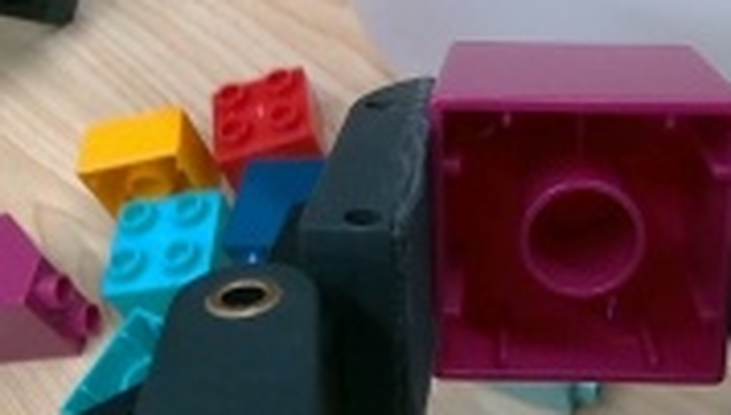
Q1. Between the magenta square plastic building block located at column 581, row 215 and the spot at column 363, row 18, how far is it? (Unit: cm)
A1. 19 cm

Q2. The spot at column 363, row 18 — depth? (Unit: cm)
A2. 28 cm

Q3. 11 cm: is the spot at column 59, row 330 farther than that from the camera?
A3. yes

